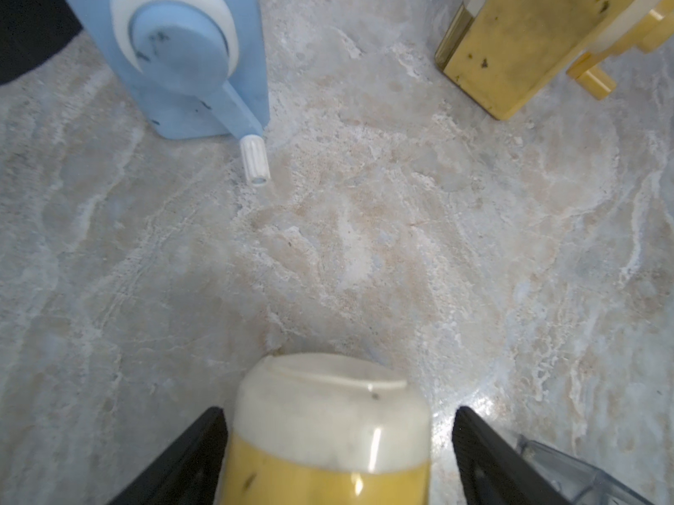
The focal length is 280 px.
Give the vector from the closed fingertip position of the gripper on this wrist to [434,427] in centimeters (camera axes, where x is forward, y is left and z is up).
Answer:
(4.1, -4.6, -2.8)

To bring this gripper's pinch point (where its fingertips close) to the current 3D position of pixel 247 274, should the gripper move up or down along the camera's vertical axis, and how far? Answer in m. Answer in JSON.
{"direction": "up", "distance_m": 0.042}

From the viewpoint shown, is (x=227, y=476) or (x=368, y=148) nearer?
(x=227, y=476)

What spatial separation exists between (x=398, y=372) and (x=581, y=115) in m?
0.211

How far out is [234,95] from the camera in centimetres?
11.0

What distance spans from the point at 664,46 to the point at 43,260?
438 mm

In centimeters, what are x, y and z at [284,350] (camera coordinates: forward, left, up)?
(13.2, 2.4, -4.3)

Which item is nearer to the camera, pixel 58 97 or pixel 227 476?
pixel 227 476

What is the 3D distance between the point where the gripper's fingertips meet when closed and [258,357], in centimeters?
5.2

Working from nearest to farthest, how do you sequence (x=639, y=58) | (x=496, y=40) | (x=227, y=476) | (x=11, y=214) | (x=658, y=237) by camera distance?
1. (x=227, y=476)
2. (x=11, y=214)
3. (x=496, y=40)
4. (x=658, y=237)
5. (x=639, y=58)

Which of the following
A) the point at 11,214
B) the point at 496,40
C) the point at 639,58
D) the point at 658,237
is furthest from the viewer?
the point at 639,58

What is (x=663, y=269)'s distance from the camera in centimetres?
17.9

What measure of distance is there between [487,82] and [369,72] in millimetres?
70

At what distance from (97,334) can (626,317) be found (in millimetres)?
280

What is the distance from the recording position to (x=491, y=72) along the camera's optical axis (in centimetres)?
16.3

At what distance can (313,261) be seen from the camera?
144mm

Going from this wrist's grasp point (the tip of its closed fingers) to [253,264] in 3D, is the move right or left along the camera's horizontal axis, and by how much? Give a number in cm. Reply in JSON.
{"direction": "left", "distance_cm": 4.2}

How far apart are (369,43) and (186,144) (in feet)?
0.411

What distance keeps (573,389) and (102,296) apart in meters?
0.239

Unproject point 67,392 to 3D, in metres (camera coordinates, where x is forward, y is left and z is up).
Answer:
(0.115, 0.110, -0.053)

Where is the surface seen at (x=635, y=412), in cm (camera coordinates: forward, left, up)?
(15.4, -16.7, -8.3)

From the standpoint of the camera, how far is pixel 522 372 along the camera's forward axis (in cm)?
14.9

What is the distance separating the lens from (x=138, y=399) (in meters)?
0.119

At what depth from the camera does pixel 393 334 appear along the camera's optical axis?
0.142 meters

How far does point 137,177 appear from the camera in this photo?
0.139 meters

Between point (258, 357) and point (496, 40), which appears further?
point (496, 40)

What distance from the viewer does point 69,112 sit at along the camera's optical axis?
0.460 feet
